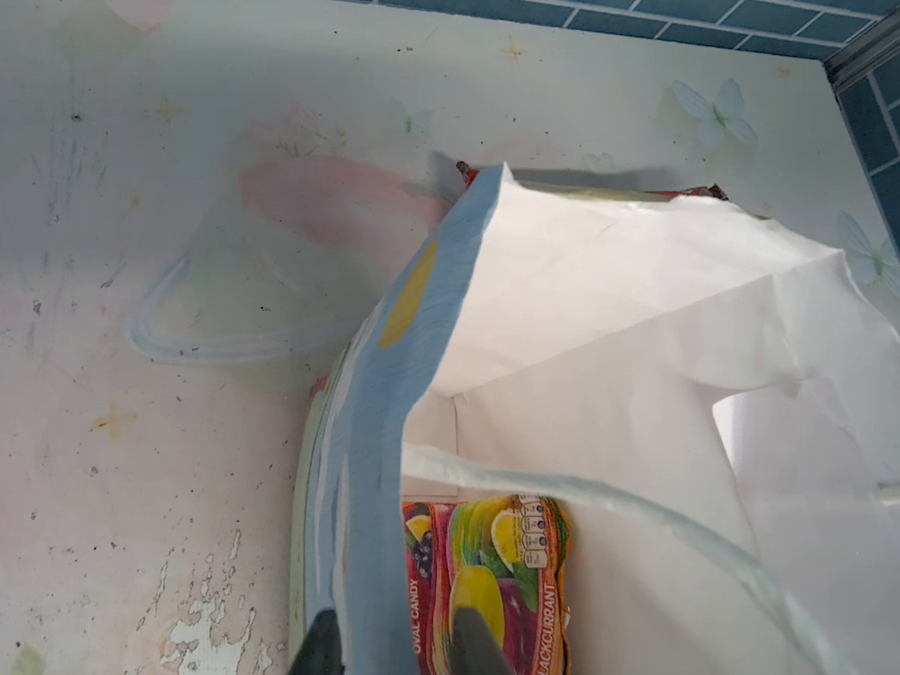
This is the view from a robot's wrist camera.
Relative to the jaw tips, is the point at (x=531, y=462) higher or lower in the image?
higher
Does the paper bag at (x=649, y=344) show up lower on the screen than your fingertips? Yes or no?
no
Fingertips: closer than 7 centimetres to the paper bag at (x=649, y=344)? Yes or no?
no
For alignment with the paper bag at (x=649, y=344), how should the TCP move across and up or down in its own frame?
11.2 centimetres to the right, 2.1 centimetres down
